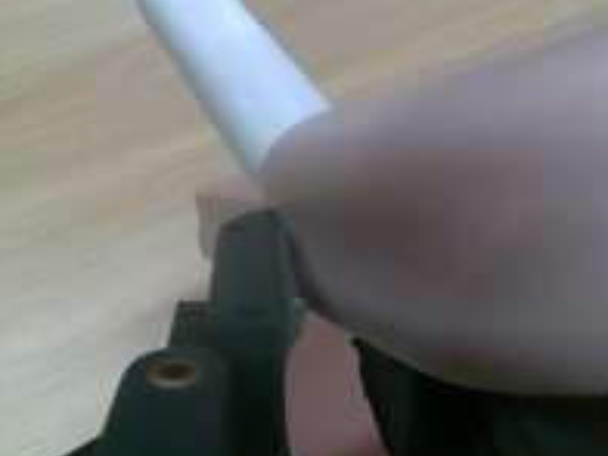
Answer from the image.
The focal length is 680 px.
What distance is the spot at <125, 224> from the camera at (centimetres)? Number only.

32.7

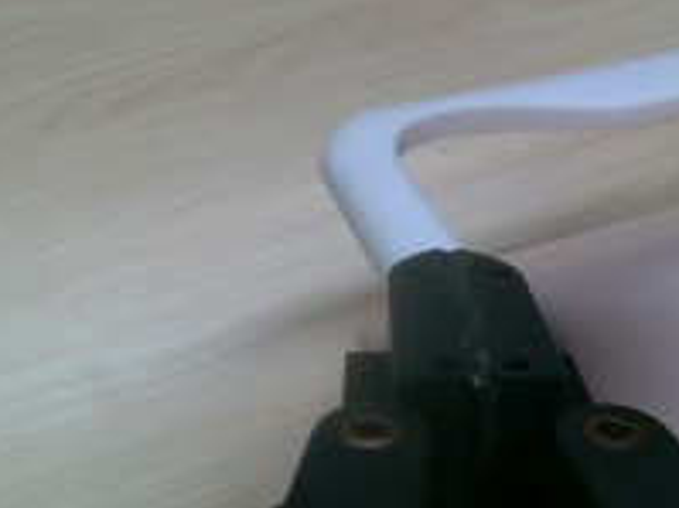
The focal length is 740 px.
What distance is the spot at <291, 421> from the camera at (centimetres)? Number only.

35.4

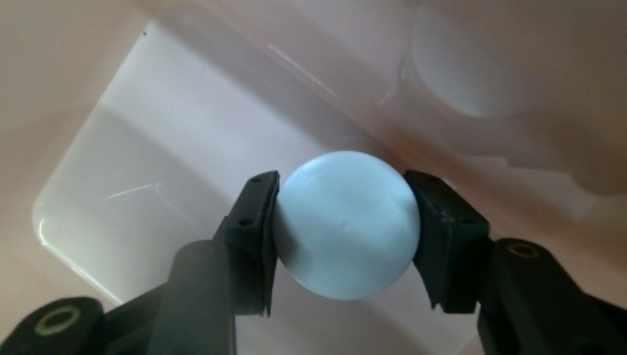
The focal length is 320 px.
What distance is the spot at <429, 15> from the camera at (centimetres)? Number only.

13.5

